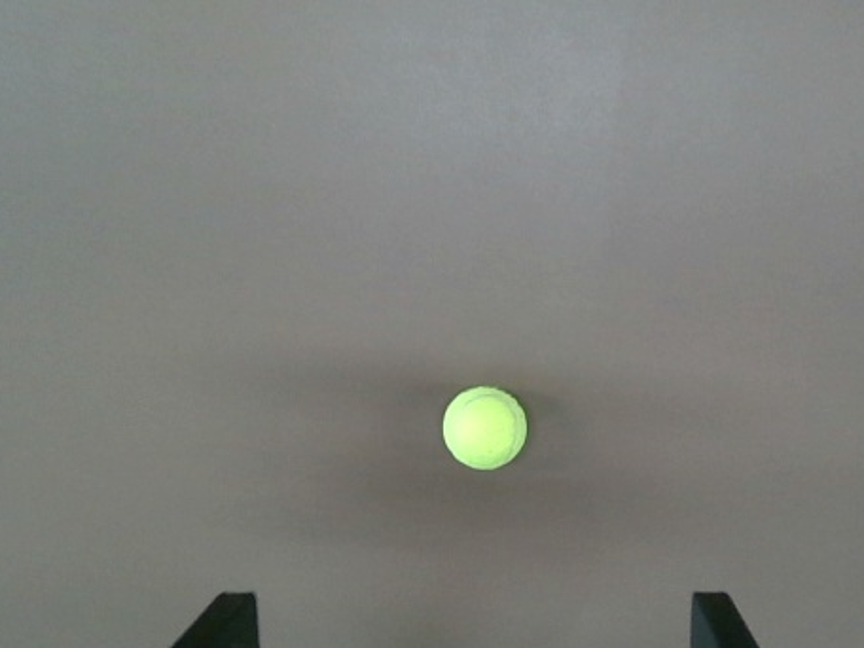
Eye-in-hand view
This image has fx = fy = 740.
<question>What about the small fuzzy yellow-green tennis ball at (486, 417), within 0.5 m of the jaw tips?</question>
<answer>Yes</answer>
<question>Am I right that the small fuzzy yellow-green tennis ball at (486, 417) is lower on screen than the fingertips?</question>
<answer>No</answer>
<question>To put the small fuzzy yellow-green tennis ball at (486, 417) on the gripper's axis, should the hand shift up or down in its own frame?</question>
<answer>Down</answer>
